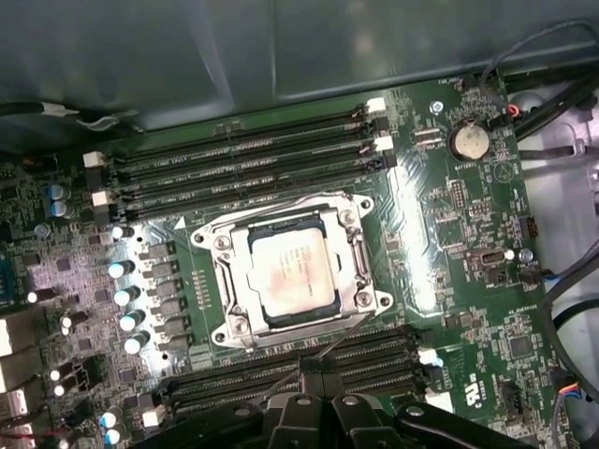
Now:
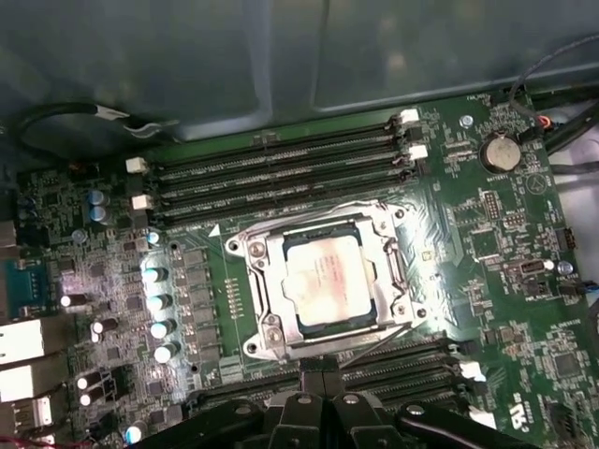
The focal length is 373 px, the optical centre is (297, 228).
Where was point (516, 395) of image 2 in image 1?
[471, 375]
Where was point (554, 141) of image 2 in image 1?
[526, 126]
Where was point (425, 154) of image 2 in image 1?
[390, 146]
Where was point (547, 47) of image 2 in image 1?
[518, 33]
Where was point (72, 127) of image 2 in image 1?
[20, 125]
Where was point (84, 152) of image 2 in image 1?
[39, 144]
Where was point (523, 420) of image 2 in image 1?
[477, 397]
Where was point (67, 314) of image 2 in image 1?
[37, 308]
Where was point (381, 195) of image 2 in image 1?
[347, 186]
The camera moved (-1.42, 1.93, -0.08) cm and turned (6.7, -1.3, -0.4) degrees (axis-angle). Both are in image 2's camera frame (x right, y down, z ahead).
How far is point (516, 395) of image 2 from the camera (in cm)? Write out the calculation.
Same point in image 1: (471, 375)
Lens distortion: small
Without the rotation = (471, 375) rotated by (-6.7, 1.3, 0.4) degrees = (490, 431)
Disparity in y = 431 - 395 = 36 px
Pixels from centre = 431 - 228 = 203 px
Depth = (focal length × move down - pixels from centre × move ahead) / disparity = (373 × 1.93 - 203 × (-0.08)) / 36 = (719.89 - (-16.24)) / 36 = 736.13 / 36 = 20.4 cm
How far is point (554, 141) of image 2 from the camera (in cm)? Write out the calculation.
Same point in image 1: (526, 126)
Lens distortion: small
Without the rotation = (526, 126) rotated by (-6.7, 1.3, 0.4) degrees = (533, 172)
Disparity in y = 172 - 141 = 31 px
Pixels from centre = 172 - 228 = -56 px
Depth = (focal length × move down - pixels from centre × move ahead) / disparity = (373 × 1.93 - (-56) × (-0.08)) / 31 = (719.89 - 4.48) / 31 = 715.41 / 31 = 23.1 cm
